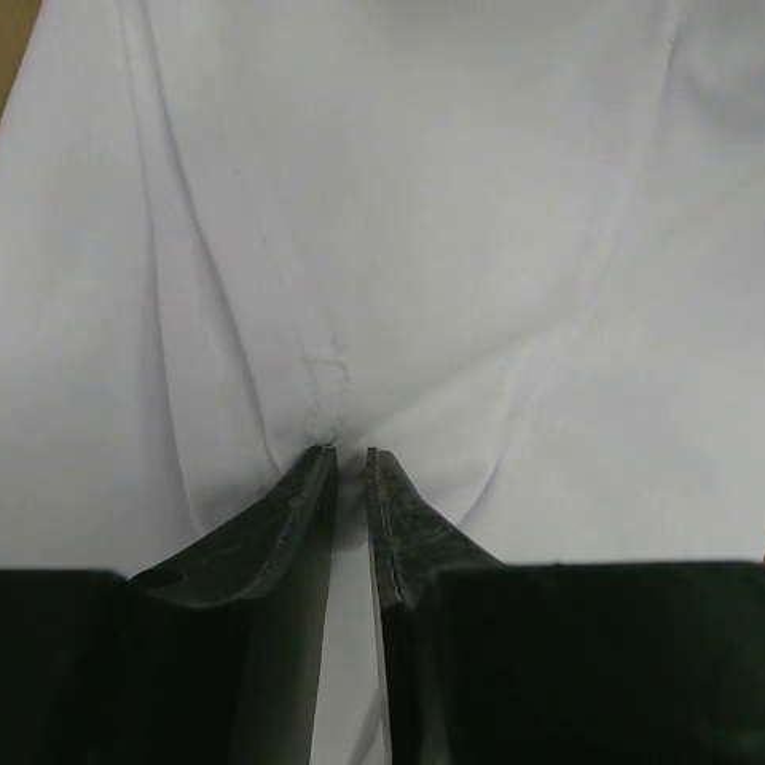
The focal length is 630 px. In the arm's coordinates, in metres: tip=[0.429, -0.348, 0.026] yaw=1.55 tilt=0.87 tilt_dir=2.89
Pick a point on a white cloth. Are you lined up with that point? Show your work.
White cloth: at (533, 247)
Going straight down, the gripper lands at: (341, 455)
Gap right in the image ≈ 0.051 m
Gap up in the image ≈ 0.052 m
Image right, in the arm's axes = (cos(yaw), sin(yaw)) = (cos(1.55), sin(1.55)) = (0.021, 1.000)
Image up, in the arm's axes = (-sin(yaw), cos(yaw)) = (-1.000, 0.021)
Move = gap right · image right + gap up · image up = 0.051 · (0.021, 1.000) + 0.052 · (-1.000, 0.021) = (-0.051, 0.052) m
New position = tip + move = (0.429, -0.348) + (-0.051, 0.052) = (0.378, -0.296) m
Distance to move = √((-0.051)² + 0.052²) = 0.073 m
Lined up (within 0.02 m)? 0.073 ≥ 0.02, so no
